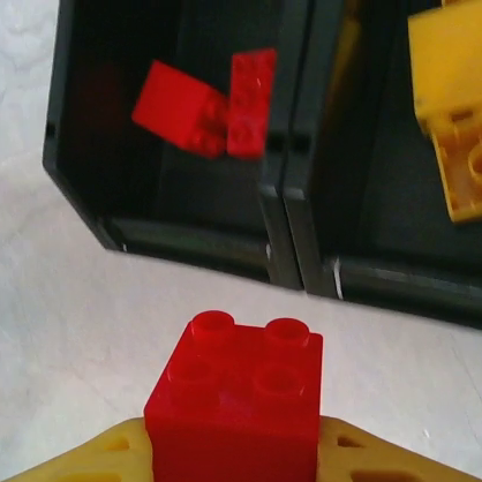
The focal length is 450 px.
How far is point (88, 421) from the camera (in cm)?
31.3
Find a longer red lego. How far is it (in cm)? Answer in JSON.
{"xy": [231, 412], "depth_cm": 7.9}
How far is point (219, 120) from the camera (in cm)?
22.9
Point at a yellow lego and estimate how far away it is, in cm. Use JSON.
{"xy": [459, 54], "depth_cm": 16.6}
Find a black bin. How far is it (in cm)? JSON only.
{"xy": [157, 201], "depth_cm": 27.5}
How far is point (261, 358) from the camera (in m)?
0.091
